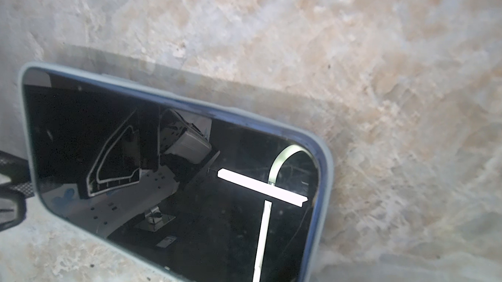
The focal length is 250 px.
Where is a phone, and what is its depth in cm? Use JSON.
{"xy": [199, 184], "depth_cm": 10.8}
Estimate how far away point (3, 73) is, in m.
0.141
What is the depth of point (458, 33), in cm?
7.4
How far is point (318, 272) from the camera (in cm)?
10.2
